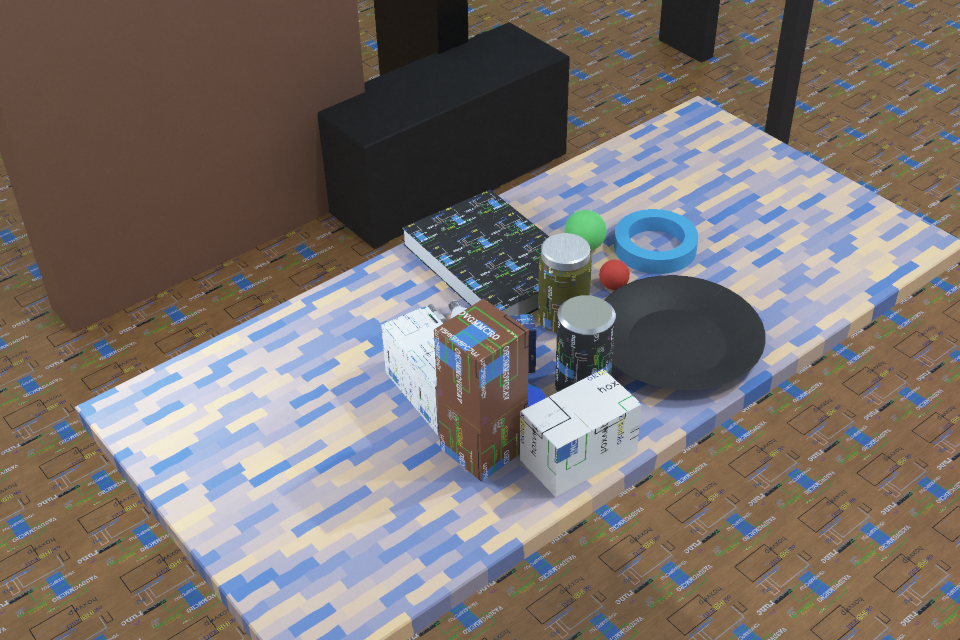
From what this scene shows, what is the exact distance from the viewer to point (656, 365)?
4.940 feet

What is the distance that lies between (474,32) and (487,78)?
88.3cm

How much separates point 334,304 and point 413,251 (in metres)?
0.144

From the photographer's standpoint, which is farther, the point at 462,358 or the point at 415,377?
the point at 415,377

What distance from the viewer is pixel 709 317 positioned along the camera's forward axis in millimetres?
1568

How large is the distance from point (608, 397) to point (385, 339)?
11.06 inches

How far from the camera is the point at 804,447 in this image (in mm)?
2657

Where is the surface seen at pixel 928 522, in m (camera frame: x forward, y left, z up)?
(2.500, -0.909, -0.410)

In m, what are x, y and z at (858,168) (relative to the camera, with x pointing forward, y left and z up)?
(3.425, -1.051, 0.421)

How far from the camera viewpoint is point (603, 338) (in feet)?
4.571

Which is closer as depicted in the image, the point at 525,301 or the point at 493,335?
the point at 493,335

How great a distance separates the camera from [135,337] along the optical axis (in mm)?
2955

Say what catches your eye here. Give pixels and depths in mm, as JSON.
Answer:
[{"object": "ball", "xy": [614, 274], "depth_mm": 1591}, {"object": "plate", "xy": [684, 332], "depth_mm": 1549}]

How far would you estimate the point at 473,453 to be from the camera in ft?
4.455

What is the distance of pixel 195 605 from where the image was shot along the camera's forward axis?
7.807 feet

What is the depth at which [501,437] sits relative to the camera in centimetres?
135.9

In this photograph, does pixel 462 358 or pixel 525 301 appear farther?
pixel 525 301

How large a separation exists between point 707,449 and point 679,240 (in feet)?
3.481
